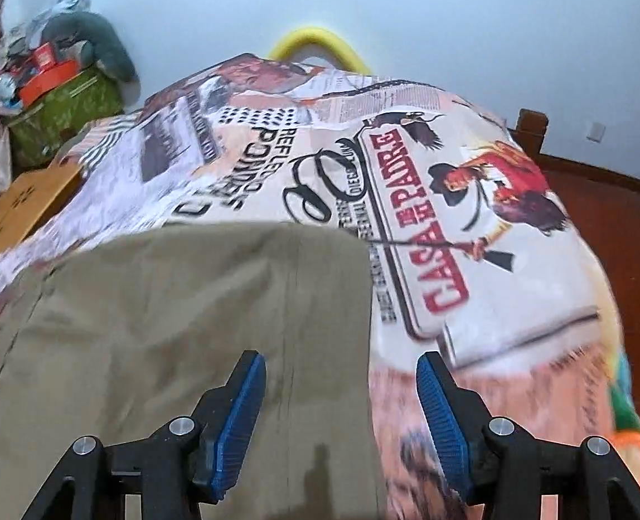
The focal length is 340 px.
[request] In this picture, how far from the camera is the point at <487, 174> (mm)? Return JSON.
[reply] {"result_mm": 322}
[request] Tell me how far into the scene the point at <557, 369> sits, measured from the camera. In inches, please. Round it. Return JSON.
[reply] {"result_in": 8}
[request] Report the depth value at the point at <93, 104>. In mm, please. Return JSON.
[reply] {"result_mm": 1211}
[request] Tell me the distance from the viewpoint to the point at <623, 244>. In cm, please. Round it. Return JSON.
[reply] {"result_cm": 105}
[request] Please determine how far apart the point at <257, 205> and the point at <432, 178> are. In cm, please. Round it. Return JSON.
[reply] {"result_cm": 19}
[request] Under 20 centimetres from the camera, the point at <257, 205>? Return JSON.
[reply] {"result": false}
